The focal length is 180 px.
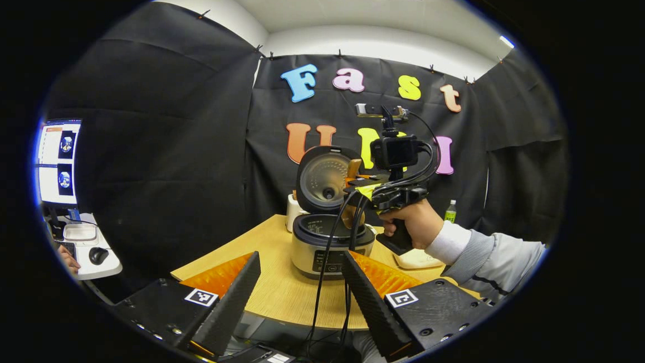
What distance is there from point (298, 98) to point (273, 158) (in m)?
0.476

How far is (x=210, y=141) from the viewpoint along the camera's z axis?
0.773 meters

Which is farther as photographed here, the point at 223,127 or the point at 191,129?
the point at 223,127

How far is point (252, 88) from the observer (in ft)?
3.215

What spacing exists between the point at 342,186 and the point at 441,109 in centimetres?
106.1

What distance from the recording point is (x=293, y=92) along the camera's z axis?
1036 millimetres

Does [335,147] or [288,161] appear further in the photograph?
[288,161]

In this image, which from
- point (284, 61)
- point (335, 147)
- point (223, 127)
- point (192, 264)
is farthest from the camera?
point (284, 61)

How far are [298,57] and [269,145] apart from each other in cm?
82.5

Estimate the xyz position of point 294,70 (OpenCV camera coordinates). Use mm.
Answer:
(-178, -894, 1023)

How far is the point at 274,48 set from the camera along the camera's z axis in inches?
40.35

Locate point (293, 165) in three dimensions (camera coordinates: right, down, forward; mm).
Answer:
(-172, -108, 1036)

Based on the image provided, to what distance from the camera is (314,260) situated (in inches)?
14.47

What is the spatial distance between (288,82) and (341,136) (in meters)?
0.575

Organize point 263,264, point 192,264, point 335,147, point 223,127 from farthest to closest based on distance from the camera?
1. point 223,127
2. point 335,147
3. point 263,264
4. point 192,264

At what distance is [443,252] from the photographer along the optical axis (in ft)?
0.772

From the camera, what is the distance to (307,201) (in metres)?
0.551

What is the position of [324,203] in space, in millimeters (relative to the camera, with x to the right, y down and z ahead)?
(7, 79, 565)

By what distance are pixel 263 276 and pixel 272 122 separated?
0.974 meters

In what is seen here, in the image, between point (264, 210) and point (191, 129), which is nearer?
point (191, 129)

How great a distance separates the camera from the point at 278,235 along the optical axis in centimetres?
66.8

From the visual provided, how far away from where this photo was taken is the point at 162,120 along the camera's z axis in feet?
1.565

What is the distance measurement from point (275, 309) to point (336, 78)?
1.338 m
